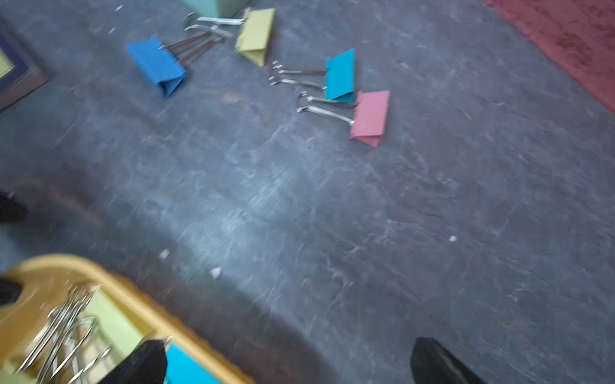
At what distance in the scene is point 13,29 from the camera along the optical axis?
0.258 meters

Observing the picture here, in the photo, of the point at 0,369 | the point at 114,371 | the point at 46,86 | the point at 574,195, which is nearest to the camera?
the point at 114,371

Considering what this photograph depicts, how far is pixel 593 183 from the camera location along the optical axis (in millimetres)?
348

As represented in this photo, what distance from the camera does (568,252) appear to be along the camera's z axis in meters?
0.315

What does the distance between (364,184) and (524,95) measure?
0.248 metres

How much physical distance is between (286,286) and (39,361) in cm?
20.5

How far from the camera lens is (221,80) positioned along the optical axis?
0.291 meters

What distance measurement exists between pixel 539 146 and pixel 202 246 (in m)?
0.402

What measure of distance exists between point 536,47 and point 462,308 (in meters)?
0.348

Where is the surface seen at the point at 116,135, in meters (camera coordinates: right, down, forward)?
(-0.191, -0.052, 0.252)

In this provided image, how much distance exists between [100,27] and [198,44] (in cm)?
10.5

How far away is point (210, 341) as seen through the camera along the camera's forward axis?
8.70 inches

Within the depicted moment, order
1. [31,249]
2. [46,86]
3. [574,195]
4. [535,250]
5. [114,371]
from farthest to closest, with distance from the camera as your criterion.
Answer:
[574,195] > [535,250] > [46,86] > [31,249] > [114,371]

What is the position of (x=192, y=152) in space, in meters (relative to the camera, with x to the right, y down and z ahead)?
(-0.117, -0.038, 0.263)

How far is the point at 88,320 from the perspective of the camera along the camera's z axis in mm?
196

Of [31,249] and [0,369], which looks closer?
[0,369]

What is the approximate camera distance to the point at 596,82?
39.2 centimetres

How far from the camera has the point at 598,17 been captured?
1.175 ft

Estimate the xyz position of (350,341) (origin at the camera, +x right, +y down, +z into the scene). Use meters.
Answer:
(0.039, 0.129, 0.245)

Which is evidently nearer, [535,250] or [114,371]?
[114,371]

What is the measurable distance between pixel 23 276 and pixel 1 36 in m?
0.241

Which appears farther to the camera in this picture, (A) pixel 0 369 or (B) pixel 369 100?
(B) pixel 369 100

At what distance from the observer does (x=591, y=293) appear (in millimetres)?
307
